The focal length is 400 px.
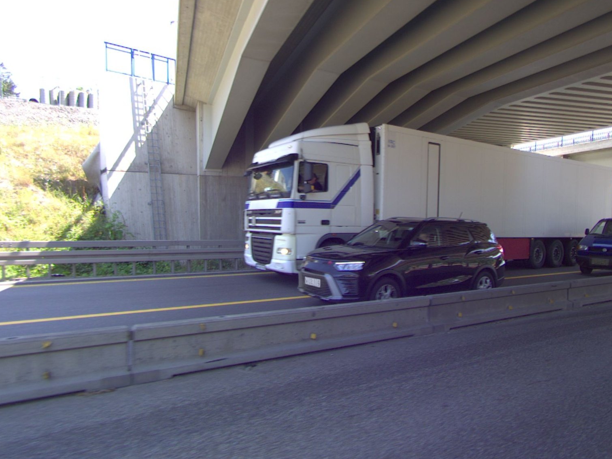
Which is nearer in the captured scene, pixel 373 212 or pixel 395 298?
pixel 395 298

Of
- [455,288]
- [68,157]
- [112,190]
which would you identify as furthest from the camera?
[68,157]

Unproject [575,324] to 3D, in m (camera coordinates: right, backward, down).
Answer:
(4.18, -6.39, 1.41)

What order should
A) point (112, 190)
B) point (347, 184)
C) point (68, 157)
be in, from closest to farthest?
point (347, 184), point (112, 190), point (68, 157)

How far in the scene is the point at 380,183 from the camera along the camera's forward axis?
34.6ft

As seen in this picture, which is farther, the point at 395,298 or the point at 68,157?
the point at 68,157

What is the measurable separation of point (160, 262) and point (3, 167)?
23.9ft

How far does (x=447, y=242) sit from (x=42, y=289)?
321 inches

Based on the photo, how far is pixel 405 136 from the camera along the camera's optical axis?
1099 cm

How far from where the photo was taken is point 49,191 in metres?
14.8

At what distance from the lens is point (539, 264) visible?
1518cm

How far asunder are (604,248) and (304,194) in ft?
34.0

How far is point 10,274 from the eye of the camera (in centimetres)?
977

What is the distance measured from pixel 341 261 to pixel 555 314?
12.4 ft

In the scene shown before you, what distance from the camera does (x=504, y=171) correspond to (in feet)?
44.7

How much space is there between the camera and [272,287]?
8869mm

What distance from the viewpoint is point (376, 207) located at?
10.5m

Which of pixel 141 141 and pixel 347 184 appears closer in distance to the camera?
pixel 347 184

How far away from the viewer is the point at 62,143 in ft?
55.7

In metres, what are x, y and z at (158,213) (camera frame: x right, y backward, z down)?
(-6.16, -16.37, -0.64)

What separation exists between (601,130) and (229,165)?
2910 centimetres

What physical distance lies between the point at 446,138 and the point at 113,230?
462 inches

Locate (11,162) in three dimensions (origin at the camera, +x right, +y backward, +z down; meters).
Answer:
(-11.32, -14.83, -2.47)
